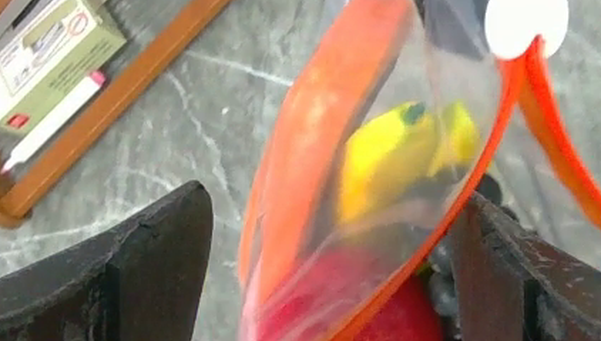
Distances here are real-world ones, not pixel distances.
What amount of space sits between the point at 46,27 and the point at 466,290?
16.76 inches

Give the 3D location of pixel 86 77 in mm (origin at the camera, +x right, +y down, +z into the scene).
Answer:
(-160, -70, 474)

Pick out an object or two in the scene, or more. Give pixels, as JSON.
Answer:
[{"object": "orange-red zipper", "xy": [549, 136]}]

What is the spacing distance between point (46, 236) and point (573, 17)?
41.5 cm

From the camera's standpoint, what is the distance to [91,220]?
0.484 metres

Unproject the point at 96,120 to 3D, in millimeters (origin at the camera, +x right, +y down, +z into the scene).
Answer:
(-151, -38, 472)

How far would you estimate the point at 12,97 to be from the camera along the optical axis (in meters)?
0.466

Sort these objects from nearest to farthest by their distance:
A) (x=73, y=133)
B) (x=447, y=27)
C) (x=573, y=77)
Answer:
(x=447, y=27) → (x=573, y=77) → (x=73, y=133)

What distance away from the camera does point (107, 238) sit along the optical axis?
109mm

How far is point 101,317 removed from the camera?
3.64 inches

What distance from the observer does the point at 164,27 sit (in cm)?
48.2

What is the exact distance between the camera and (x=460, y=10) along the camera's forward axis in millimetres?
136

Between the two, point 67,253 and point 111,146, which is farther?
point 111,146

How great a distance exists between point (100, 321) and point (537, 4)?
3.89 inches

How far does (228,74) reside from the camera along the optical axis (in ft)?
1.495

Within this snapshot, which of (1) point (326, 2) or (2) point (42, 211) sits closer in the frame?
(1) point (326, 2)

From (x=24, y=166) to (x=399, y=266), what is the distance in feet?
1.438

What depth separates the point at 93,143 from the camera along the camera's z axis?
0.498 metres
